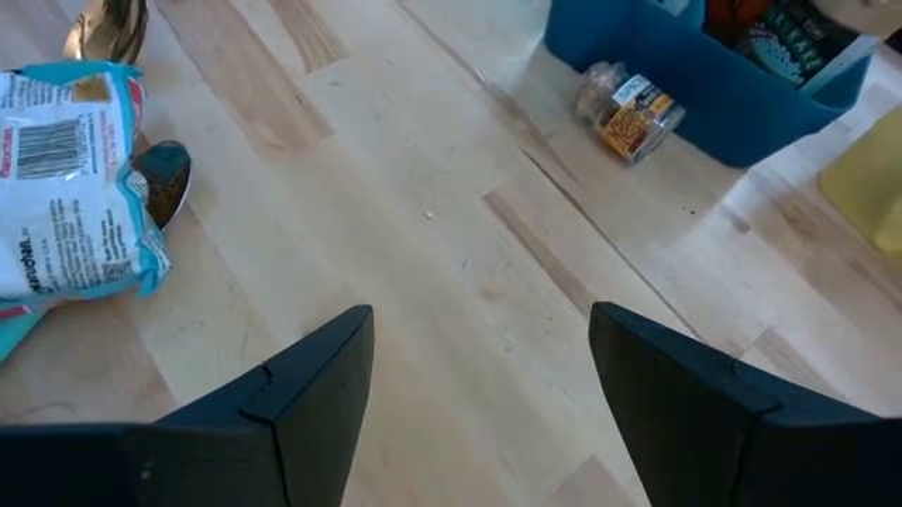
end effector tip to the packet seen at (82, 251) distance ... 16.7 centimetres.
